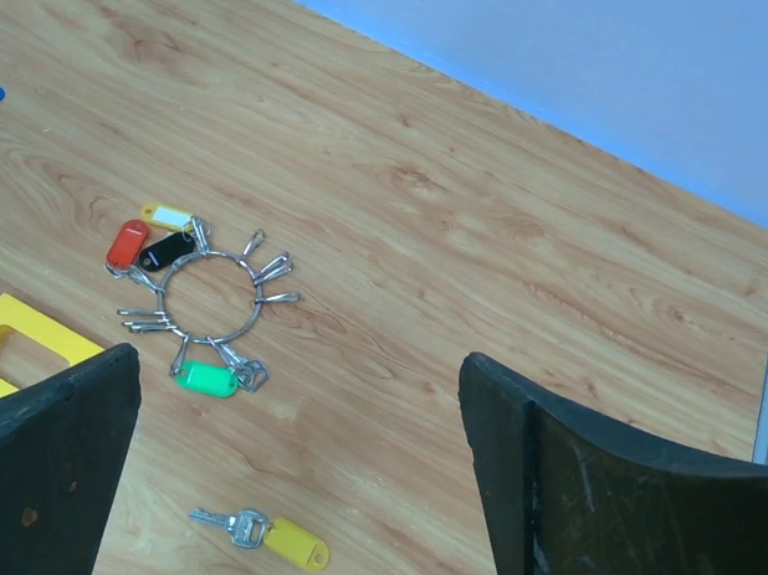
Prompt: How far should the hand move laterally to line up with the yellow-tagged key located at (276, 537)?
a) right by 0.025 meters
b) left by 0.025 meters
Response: b)

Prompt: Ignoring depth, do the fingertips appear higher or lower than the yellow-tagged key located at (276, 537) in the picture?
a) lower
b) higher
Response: b)

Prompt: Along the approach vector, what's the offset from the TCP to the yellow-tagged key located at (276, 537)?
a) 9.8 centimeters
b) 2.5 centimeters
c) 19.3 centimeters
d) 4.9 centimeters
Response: b)

